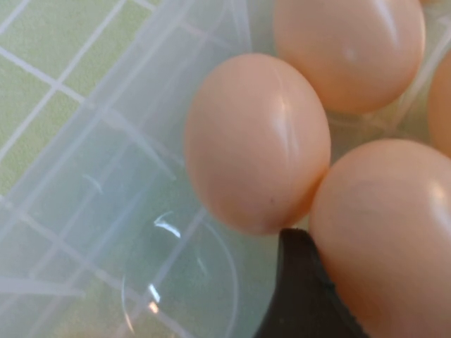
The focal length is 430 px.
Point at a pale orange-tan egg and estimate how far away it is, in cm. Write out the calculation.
Location: (257, 141)
Edge pixels: (220, 220), (291, 67)
Apparent size = √((291 - 220)² + (220 - 67)²) = 169 px
Physical size ≈ 4.6 cm
Distance = focal length · physical size / apparent size = 430 · 4.6 / 169 = 11.7 cm
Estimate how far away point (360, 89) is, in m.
0.120
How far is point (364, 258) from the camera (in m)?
0.095
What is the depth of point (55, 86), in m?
0.173
